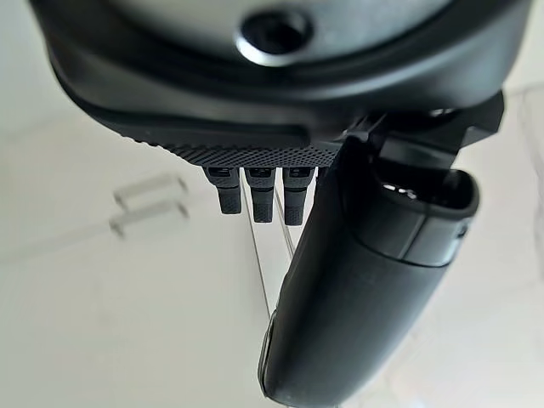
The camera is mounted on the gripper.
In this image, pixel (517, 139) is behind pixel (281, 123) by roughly 566 mm.
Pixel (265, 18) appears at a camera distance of 41 mm.
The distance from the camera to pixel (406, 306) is 61 mm.
